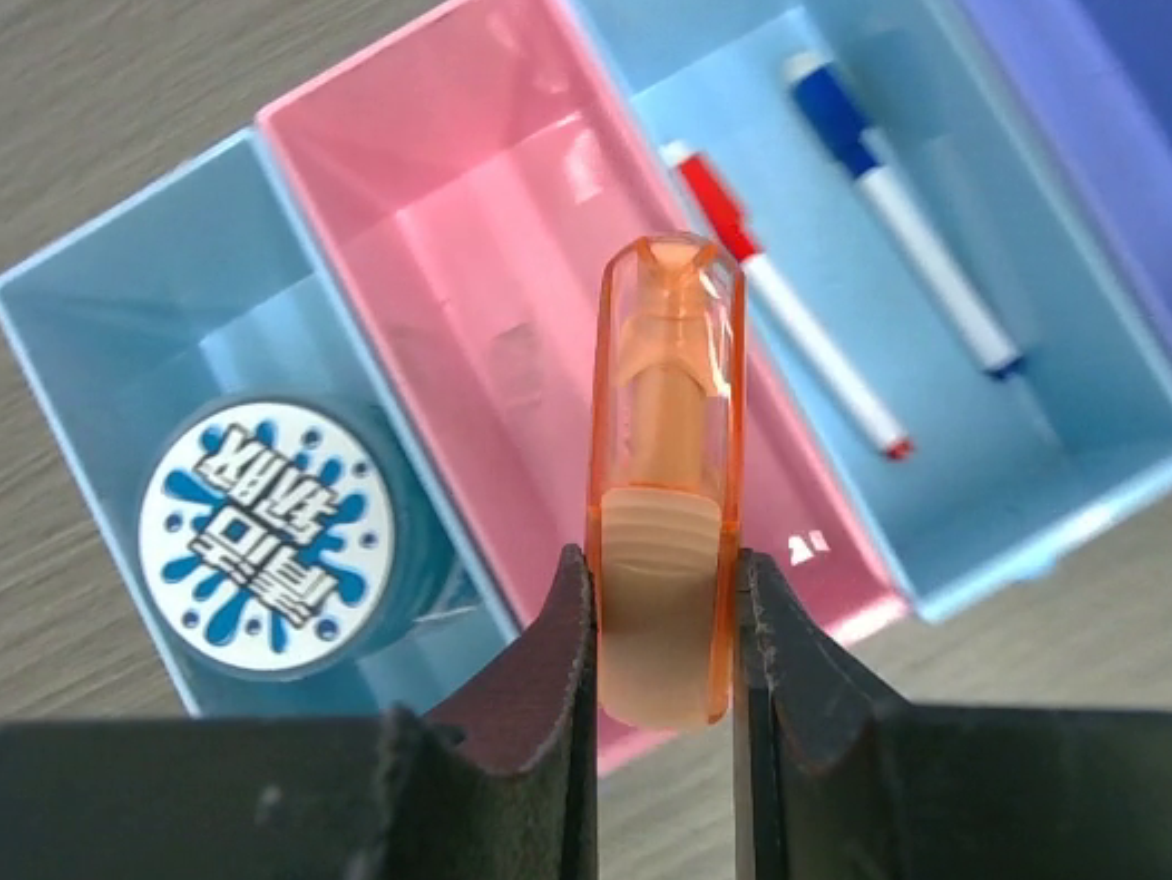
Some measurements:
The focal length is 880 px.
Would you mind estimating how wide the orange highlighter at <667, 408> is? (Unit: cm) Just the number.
2.2

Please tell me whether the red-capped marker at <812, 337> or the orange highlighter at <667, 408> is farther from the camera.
red-capped marker

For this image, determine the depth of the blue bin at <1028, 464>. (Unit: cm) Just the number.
25.2

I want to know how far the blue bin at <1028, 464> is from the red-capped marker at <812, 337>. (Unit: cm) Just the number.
7.2

